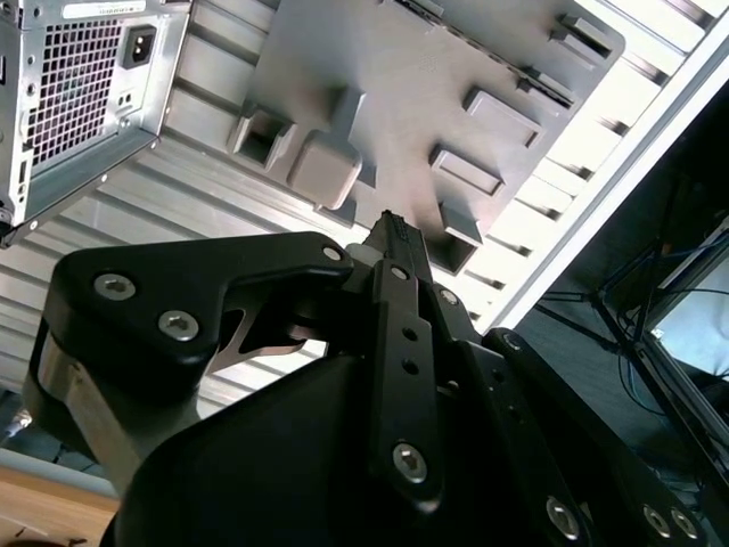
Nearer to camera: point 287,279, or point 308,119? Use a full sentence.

Between point 287,279 and point 308,119, the lens is nearest to point 287,279.

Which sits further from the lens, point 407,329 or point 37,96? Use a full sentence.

When point 37,96 and point 407,329 are compared by camera distance, the farther is point 37,96.

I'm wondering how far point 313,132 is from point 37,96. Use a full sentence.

The direct distance between point 37,96 and point 313,132 works out to 0.114 m.

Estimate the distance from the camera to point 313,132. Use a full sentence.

The scene depth at point 313,132 is 0.208 m.

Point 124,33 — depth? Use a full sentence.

Point 124,33 lies at roughly 0.259 m from the camera.

